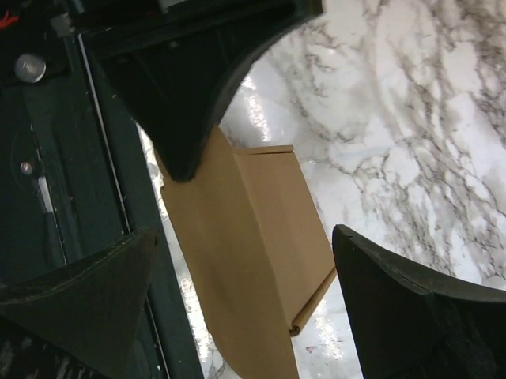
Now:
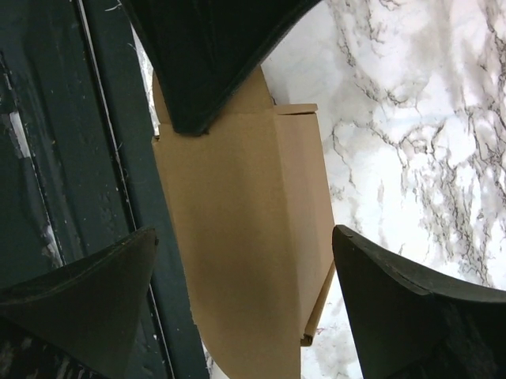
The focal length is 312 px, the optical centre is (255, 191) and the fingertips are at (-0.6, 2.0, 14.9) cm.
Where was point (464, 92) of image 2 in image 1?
[400, 127]
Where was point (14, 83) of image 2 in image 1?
[43, 155]
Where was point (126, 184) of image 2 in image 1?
[130, 228]
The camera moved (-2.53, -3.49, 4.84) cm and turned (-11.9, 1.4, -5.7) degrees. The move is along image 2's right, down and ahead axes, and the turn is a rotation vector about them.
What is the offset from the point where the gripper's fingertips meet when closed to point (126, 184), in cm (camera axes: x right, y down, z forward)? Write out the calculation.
Match in image 1: (130, 228)
Lens distortion: small
Corrected for the turn = (130, 228) rotated by (11.9, -1.4, 5.7) degrees = (121, 150)
Shift in y = 150 − 184 = -34 px
Pixels from centre = 150 − 191 = -41 px
Depth = (focal length × move down − pixels from centre × move ahead) / shift = (312 × (-3.49) − (-41) × 4.84) / (-34) = (-1088.88 − (-198.44)) / (-34) = -890.44 / (-34) = 26.2 cm
Right of the camera = (x − centre x) × depth / focal length = (126 − 255) × 26.2 / 312 = -10.8 cm
Down from the camera = (y − centre y) × depth / focal length = (184 − 191) × 26.2 / 312 = -0.6 cm
From the fingertips = (right, down, depth) − fingertips = (-10.8, -0.6, 26.2) − (-0.6, 2.0, 14.9) = (-10.2, -2.6, 11.3) cm
Between the fingers? no
